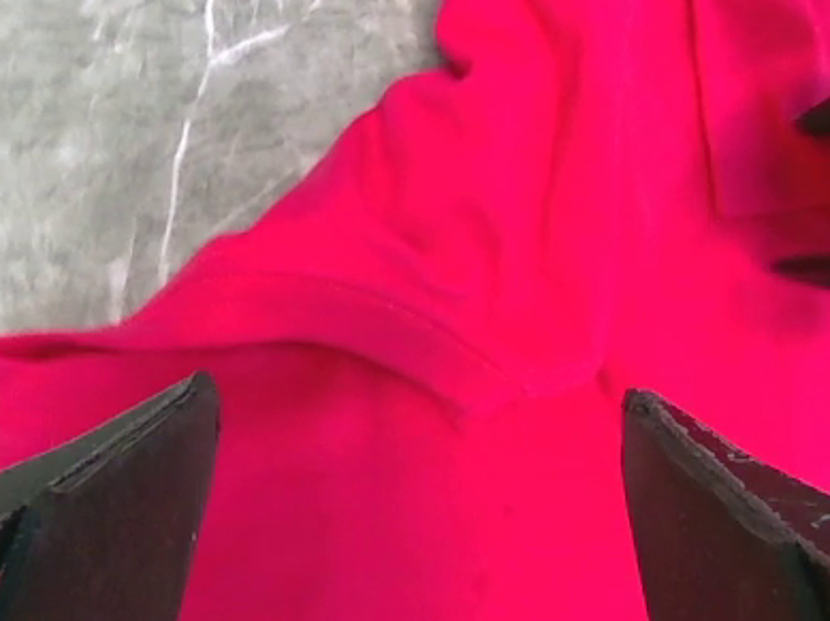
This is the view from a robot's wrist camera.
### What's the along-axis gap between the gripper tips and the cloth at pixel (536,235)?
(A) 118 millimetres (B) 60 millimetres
(A) 118 millimetres

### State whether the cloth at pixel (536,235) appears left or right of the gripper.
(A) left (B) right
(B) right

